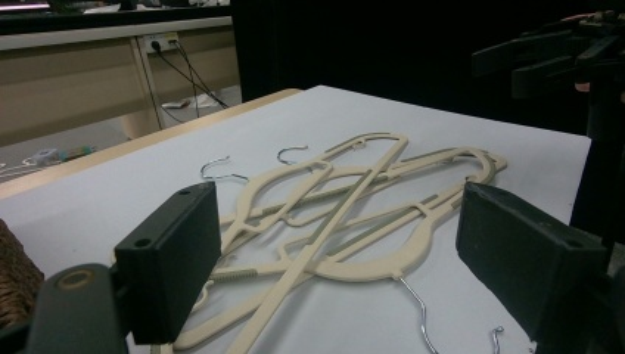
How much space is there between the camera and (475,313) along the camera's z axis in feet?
0.738

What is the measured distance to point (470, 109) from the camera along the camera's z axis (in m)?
0.914

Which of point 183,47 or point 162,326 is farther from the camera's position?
point 183,47

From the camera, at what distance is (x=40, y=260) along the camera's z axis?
0.903 ft

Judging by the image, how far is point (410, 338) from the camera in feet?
0.688

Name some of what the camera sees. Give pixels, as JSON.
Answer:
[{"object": "hangers", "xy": [347, 214]}]

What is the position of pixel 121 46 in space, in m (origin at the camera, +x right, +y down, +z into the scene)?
(-0.833, -0.571, 1.393)

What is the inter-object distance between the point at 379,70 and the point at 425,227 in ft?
2.957

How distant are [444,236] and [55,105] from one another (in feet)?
5.253

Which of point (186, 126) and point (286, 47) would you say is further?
point (286, 47)

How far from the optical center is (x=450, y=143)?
454mm

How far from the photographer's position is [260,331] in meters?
0.213

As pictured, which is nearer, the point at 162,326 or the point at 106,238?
the point at 162,326

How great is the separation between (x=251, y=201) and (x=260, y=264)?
94 mm

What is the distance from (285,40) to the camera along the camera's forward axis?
1358 millimetres

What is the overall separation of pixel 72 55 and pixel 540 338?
167.7cm

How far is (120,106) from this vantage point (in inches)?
58.48

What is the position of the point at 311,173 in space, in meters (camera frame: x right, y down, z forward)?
(0.001, -0.004, 0.397)
